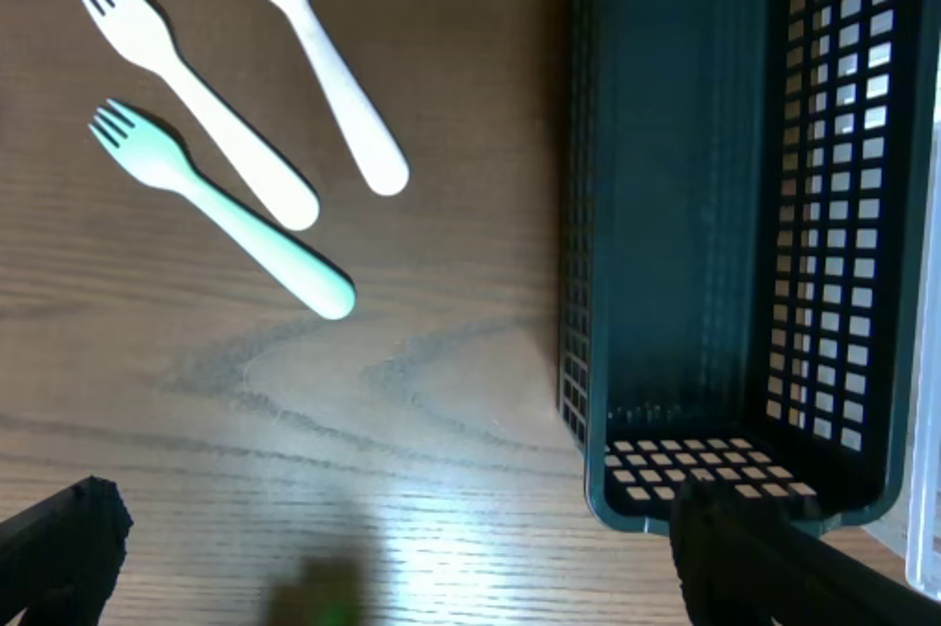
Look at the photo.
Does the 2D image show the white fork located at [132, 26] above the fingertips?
Yes.
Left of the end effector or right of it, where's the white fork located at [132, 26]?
It's left for the white fork located at [132, 26].
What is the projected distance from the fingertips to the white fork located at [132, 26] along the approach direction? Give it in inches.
Close to 9.8 inches.
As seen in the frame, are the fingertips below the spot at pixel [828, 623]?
No.
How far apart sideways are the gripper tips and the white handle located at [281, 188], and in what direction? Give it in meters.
Looks like 0.055 meters to the left.
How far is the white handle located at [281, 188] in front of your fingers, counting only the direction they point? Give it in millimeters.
Roughly 225 millimeters.
